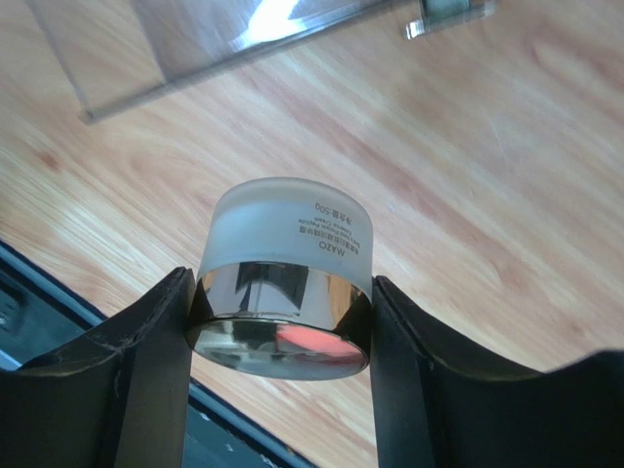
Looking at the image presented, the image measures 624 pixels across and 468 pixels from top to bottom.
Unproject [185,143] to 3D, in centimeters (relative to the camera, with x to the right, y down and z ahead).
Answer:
(-8.2, -5.8, 27.4)

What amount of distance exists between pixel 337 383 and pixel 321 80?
23.1 cm

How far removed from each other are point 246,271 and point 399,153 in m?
0.152

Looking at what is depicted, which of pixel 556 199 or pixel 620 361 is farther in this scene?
pixel 556 199

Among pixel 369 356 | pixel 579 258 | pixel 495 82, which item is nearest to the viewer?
pixel 369 356

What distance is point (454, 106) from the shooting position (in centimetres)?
22.3

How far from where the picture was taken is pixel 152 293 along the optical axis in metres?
0.115

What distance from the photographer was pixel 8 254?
382 mm

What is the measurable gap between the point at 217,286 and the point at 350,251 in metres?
0.039

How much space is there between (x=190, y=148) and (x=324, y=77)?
100 mm

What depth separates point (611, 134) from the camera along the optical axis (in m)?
0.212

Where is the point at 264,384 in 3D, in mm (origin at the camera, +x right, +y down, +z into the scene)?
(-41, 129, 368)

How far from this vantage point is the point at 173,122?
0.269 meters

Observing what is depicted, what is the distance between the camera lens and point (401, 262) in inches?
10.83

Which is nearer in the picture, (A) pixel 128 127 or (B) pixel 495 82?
(B) pixel 495 82

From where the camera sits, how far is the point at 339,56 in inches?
8.87

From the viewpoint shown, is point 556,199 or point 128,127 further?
point 128,127

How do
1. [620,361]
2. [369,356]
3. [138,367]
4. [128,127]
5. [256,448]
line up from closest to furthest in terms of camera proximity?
[620,361]
[138,367]
[369,356]
[128,127]
[256,448]

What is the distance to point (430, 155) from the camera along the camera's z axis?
23.8cm

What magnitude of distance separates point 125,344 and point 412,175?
19.6 cm

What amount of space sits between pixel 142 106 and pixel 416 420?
0.831 ft

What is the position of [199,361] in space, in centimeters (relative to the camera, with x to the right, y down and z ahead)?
(-10.1, 11.4, 37.9)

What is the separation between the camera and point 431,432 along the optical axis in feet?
0.249
